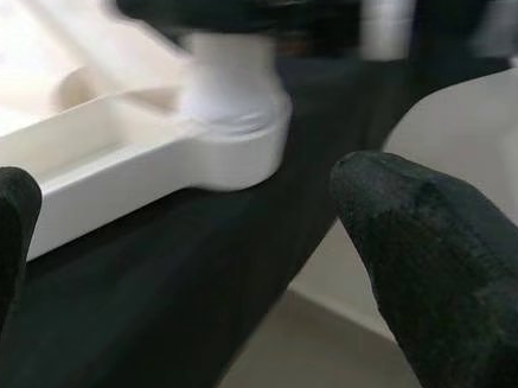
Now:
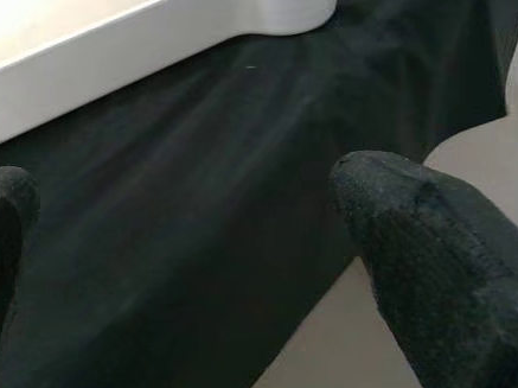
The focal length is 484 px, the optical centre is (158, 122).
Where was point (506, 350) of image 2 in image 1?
on the gripper
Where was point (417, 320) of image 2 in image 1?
on the gripper
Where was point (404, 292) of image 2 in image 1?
on the gripper
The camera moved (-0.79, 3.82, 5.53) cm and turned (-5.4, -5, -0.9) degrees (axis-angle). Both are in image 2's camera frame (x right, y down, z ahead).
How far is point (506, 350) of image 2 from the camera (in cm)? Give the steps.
Same point in image 1: it moves with the camera, so can't triangulate
Depth by eye: about 5.4 cm
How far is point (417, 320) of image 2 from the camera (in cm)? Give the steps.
Same point in image 1: it moves with the camera, so can't triangulate
Depth by eye: about 7.2 cm
